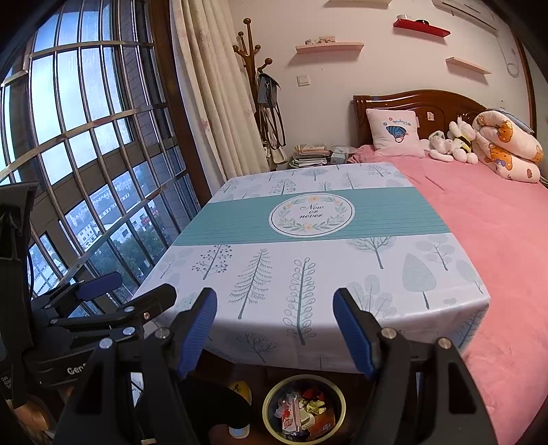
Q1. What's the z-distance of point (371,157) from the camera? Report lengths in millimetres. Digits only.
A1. 1143

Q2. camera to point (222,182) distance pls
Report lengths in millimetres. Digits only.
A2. 983

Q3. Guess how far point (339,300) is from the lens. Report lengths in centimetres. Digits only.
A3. 10.9

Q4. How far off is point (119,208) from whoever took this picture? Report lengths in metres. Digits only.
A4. 0.616

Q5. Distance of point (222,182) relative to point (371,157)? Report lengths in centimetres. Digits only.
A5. 89.2

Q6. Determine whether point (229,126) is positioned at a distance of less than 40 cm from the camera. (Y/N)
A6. N

